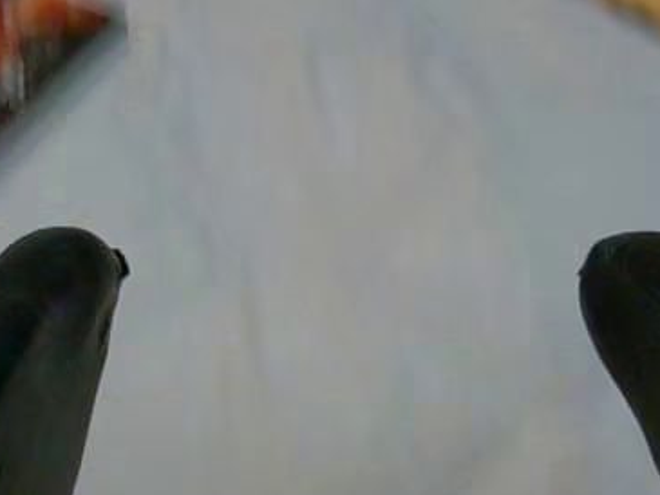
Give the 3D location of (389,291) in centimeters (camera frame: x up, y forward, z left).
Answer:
(-1.6, 28.2, -2.2)

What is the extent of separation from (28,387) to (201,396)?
175 mm

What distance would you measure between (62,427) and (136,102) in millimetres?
249

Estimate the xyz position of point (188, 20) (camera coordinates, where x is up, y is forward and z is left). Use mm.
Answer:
(114, 358, 71)

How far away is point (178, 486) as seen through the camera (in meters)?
0.224

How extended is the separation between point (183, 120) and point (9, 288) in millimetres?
242

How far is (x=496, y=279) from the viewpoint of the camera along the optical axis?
0.299 meters

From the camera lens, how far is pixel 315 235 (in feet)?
0.948

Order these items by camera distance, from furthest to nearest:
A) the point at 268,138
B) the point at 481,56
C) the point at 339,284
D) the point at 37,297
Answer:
the point at 481,56 → the point at 268,138 → the point at 339,284 → the point at 37,297

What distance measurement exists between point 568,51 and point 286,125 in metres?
0.205

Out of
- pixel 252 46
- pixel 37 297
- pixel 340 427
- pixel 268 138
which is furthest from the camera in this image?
pixel 252 46

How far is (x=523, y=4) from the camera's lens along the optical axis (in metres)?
0.464

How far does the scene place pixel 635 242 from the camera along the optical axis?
9.7cm

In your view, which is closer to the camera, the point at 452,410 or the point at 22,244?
the point at 22,244

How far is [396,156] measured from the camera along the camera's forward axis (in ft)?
1.083

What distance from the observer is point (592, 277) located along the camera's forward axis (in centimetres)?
10.4

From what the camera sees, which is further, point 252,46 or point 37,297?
point 252,46

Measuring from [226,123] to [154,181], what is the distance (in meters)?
0.049

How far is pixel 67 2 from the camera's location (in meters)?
0.324

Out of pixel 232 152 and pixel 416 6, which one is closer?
pixel 232 152

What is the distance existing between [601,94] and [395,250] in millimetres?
190

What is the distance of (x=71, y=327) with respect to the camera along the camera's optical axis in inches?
3.10

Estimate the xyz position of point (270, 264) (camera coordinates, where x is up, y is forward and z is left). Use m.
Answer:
(-0.006, 0.275, 0.023)
